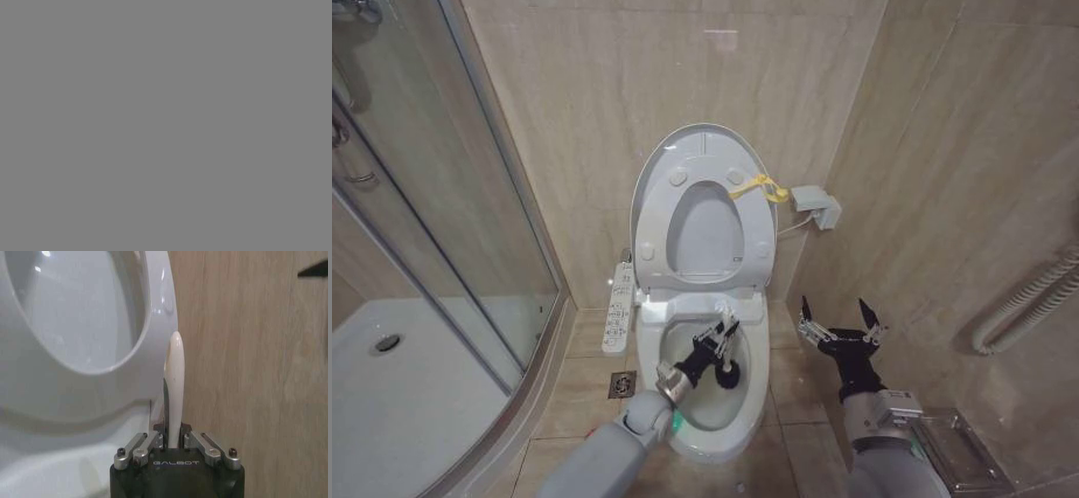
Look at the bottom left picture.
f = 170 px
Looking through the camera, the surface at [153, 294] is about 31.6 cm away.
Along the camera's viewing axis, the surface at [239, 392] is 54.7 cm out.
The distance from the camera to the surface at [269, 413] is 48.5 cm.
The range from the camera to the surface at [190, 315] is 70.6 cm.
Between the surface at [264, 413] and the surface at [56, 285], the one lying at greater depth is the surface at [264, 413].
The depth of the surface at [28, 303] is 25.7 cm.
